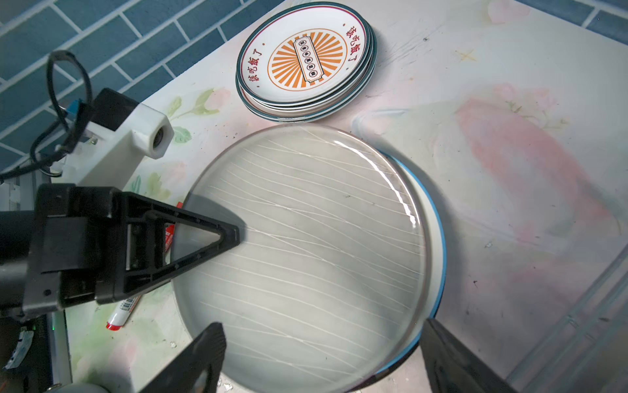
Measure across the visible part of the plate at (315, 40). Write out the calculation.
Physical span ≈ 18.2 cm
Edges: (243, 88), (362, 18)
Span in pixels = √((362 - 243)² + (88 - 18)²) = 138 px
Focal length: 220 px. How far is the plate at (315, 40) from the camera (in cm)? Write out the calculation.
Distance = focal length · physical span / span in pixels = 220 · 18.2 / 138 = 29.0 cm
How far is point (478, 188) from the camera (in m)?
0.23
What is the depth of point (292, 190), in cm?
19.8
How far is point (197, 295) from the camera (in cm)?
16.9
